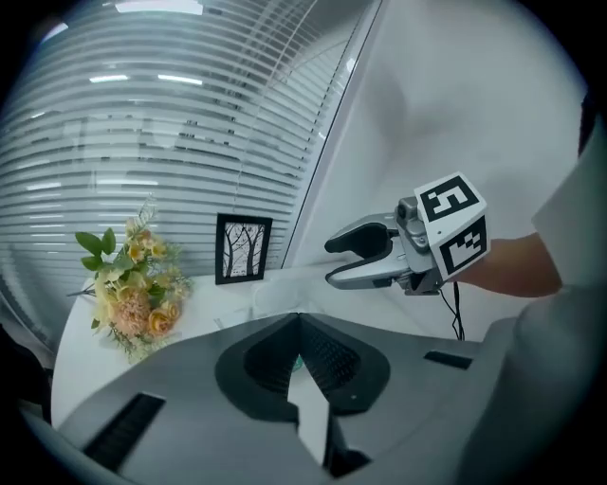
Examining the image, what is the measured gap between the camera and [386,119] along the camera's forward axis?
1.057 ft

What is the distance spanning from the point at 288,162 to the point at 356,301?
400mm

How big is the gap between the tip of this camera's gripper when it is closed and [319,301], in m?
0.244

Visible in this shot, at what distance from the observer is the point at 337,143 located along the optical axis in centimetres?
30.7

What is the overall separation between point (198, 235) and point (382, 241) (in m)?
0.362

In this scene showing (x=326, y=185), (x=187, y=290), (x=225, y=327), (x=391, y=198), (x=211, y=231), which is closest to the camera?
(x=225, y=327)

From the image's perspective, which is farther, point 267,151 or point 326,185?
point 326,185

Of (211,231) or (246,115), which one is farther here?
(211,231)

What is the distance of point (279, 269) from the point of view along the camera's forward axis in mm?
405

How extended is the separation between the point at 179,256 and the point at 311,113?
1.461ft

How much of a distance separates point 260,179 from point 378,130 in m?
0.378

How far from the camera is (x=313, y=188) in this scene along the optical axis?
0.349 metres

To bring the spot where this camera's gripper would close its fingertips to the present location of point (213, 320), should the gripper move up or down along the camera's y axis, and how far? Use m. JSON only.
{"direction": "down", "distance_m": 0.087}

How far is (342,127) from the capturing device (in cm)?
28.8

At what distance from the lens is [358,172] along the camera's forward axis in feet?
1.262

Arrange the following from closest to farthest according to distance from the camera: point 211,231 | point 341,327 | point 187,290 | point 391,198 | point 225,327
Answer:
point 341,327 < point 225,327 < point 187,290 < point 211,231 < point 391,198

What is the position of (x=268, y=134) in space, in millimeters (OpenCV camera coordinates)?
(-70, -222, 247)

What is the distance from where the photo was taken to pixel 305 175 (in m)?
0.338

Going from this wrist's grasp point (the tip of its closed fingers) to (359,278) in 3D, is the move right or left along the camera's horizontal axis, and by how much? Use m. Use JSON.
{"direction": "right", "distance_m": 0.055}

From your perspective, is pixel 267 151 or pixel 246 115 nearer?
pixel 246 115

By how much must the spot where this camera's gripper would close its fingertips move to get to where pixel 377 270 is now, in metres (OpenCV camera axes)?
(0.072, -0.023, 0.034)

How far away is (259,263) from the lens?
1.081 ft

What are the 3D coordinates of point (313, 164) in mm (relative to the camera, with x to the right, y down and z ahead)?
(25, -191, 321)

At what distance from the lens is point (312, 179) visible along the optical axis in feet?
1.102

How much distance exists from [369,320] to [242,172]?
45.6 centimetres

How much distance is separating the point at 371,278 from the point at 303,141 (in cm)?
31.9

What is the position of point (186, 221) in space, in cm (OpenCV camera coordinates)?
(-24.3, -4.5, 24.8)
